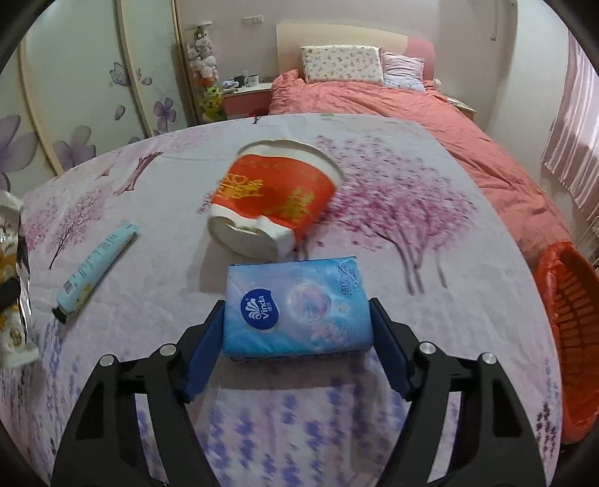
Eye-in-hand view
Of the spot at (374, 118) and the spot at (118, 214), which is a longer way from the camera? The spot at (374, 118).
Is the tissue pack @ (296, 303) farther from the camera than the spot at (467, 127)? No.
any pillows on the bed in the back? Yes, at the headboard end.
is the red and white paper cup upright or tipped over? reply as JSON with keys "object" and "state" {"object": "paper cup", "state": "tipped over"}
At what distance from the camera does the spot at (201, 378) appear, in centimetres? About 6.7 cm.
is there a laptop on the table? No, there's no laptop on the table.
